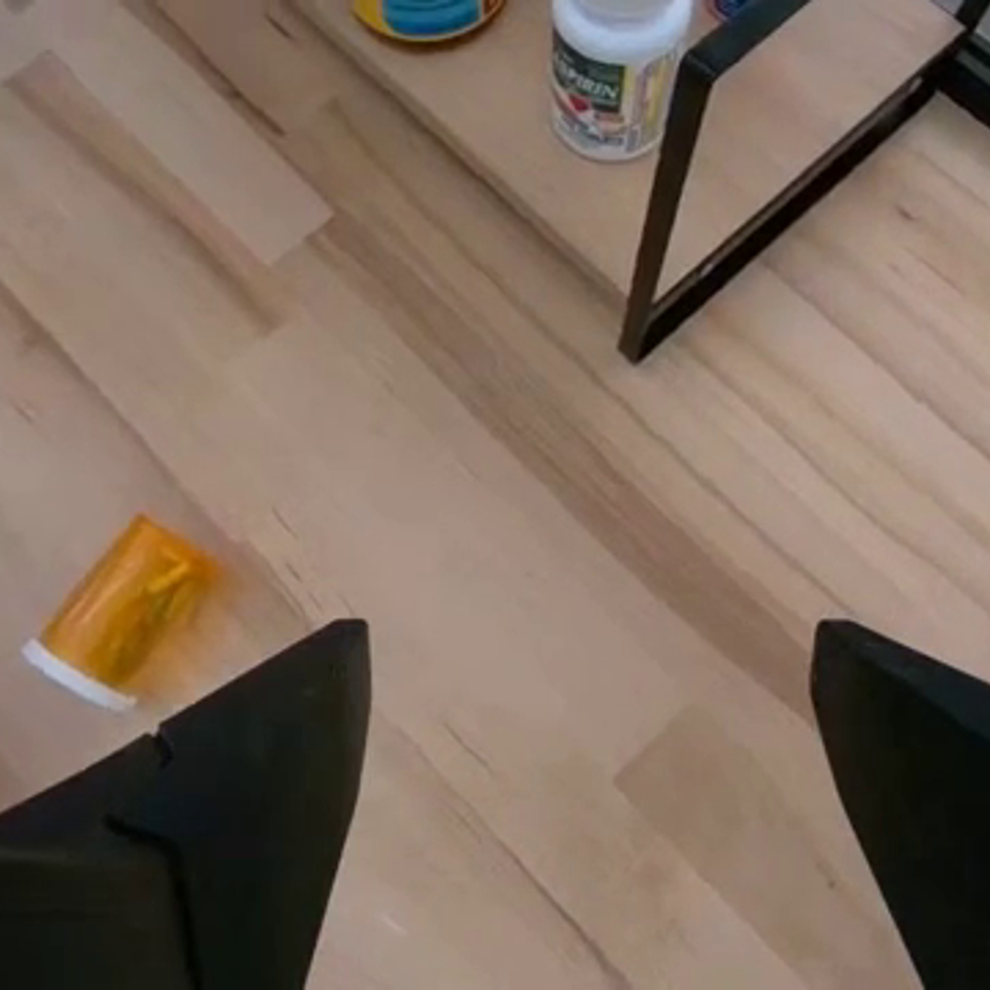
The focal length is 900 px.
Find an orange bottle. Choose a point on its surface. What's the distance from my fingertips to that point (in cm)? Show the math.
Where the fingertips would meet: at (605, 654), depth ≈ 10.9 cm
Orange bottle: at (119, 611), depth ≈ 33.8 cm
Forward = object depth − fingertip depth = 33.8 − 10.9 = 22.9 cm
Right of the fingertips ≈ -16.2 cm
Down from the fingertips ≈ 2.3 cm
Straight-line distance = √(forward² + right² + down²) = √(22.9² + (-16.2)² + 2.3²) = 28.1 cm
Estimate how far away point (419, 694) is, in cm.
36.1
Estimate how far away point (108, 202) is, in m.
0.43
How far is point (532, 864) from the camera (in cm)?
34.3
